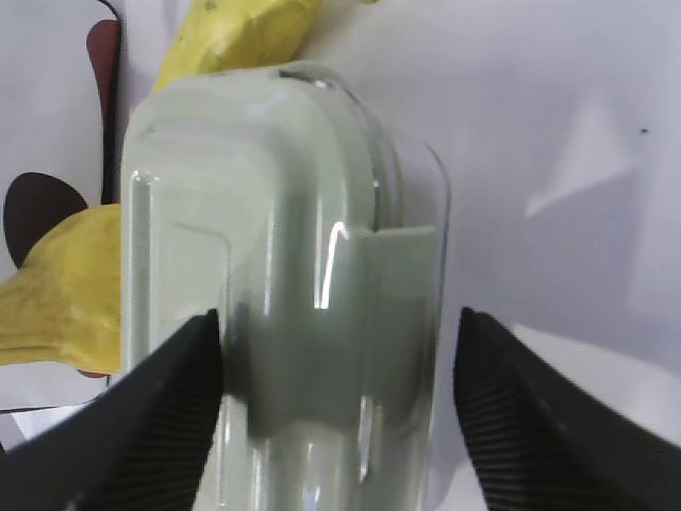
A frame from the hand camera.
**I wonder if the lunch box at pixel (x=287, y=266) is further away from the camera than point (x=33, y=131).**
no

